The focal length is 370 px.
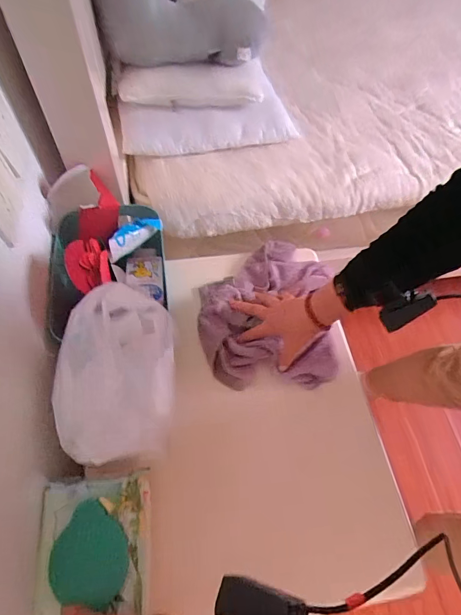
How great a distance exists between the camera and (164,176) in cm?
71.1

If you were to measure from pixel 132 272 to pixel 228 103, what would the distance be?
444mm

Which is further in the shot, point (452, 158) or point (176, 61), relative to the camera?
point (452, 158)

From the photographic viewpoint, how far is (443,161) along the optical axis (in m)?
0.857

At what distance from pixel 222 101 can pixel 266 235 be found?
28.4 cm

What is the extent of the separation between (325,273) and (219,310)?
0.223 meters

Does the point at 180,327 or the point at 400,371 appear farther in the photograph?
the point at 400,371

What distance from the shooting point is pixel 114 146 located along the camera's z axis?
65.0cm

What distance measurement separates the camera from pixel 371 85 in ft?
3.415

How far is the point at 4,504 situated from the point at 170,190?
0.589m

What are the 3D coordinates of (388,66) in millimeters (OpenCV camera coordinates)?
(443, -675, 1026)

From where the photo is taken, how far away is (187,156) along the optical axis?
725mm

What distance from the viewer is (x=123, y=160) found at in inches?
26.79

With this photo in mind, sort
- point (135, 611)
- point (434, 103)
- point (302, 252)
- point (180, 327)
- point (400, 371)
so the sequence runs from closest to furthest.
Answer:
point (135, 611) → point (180, 327) → point (302, 252) → point (400, 371) → point (434, 103)

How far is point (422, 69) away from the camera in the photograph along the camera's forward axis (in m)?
1.094

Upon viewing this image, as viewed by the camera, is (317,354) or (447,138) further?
(447,138)

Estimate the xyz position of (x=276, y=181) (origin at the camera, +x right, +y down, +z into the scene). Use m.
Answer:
(0.093, -0.254, 0.736)

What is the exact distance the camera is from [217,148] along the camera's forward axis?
0.746 m

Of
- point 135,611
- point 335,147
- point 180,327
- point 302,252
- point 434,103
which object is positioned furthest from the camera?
point 434,103

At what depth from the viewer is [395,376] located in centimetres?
93.0

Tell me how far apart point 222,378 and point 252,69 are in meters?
0.607

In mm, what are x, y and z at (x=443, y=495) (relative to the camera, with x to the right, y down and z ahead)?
(491, 433, 835)

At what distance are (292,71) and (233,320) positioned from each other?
31.80 inches
